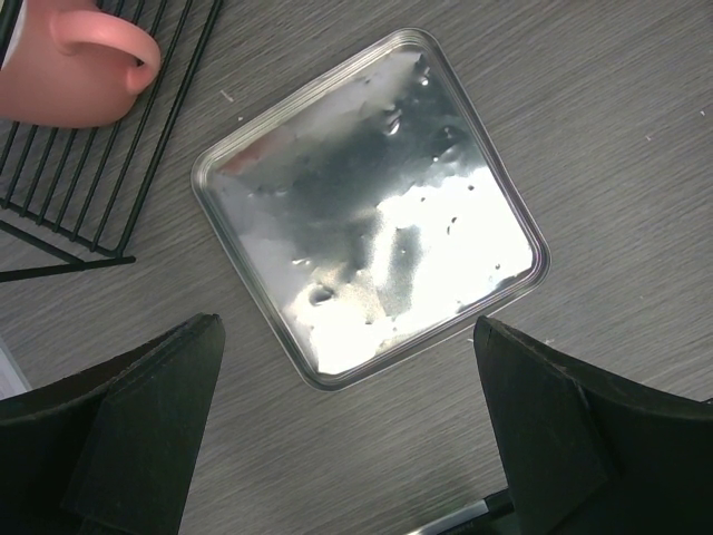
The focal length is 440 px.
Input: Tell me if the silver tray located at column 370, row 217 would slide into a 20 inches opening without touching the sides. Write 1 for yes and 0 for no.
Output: 1
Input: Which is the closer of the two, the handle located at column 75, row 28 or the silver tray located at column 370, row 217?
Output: The handle.
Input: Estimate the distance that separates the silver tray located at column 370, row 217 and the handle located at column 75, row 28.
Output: Approx. 18.3 centimeters.
